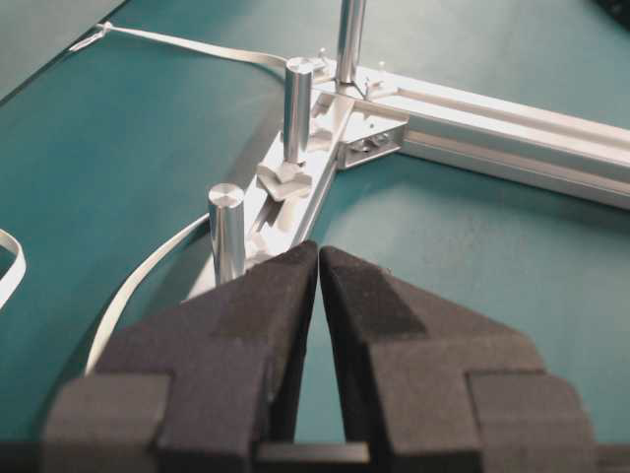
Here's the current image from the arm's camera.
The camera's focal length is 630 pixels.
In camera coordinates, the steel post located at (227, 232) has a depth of 0.213 m.
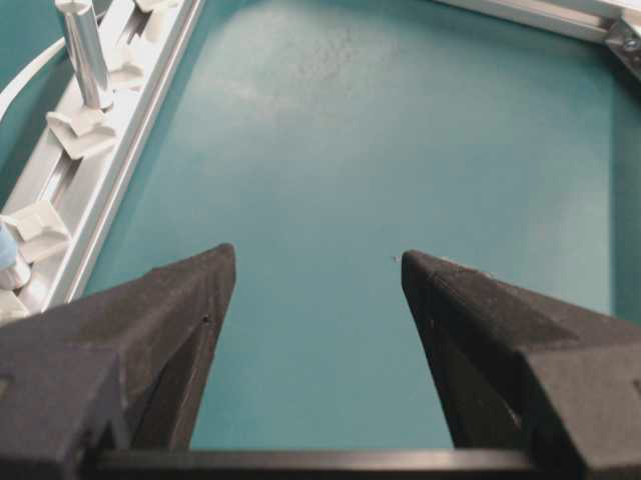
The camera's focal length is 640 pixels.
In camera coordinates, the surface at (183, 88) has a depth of 0.299 m.
